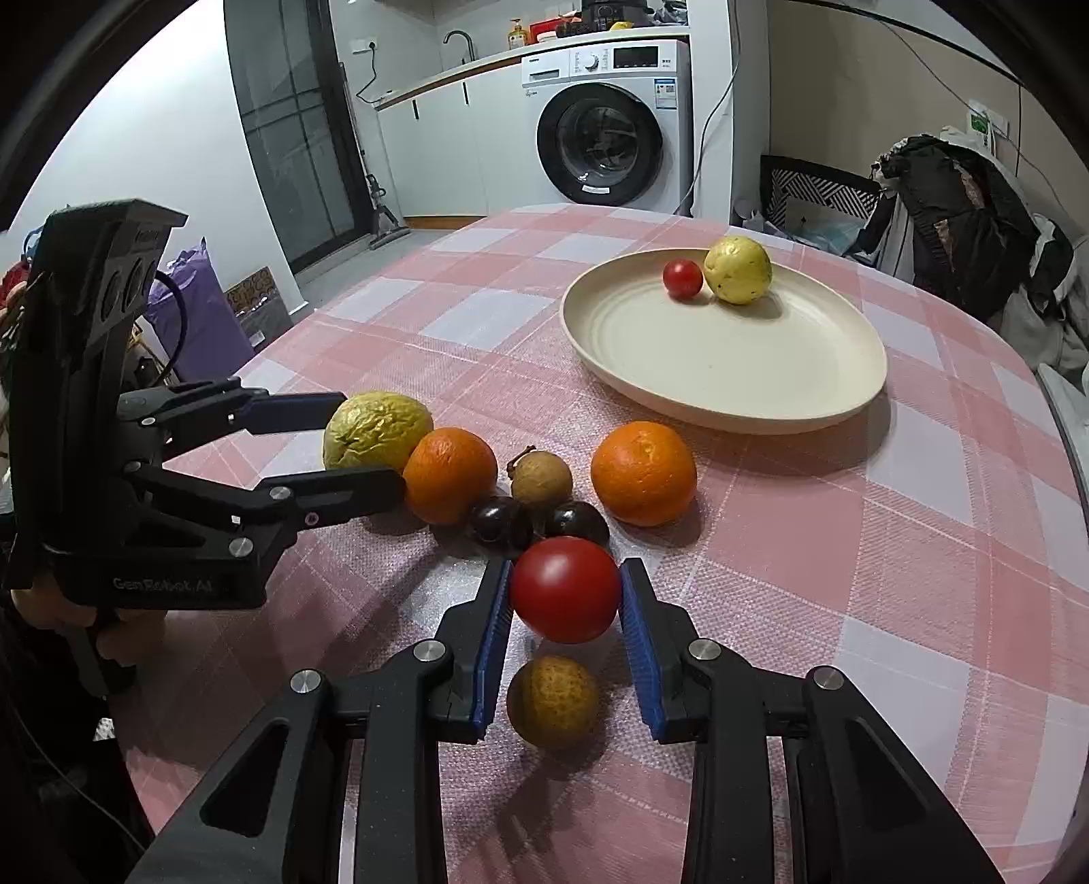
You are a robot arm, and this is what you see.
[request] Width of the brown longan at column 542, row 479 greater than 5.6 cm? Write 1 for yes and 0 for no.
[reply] 0
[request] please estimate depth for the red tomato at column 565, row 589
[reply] 10.1 cm
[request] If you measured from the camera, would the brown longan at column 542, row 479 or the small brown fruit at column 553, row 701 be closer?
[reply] The small brown fruit
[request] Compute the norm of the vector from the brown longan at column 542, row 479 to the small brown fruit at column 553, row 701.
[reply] 7.8 cm
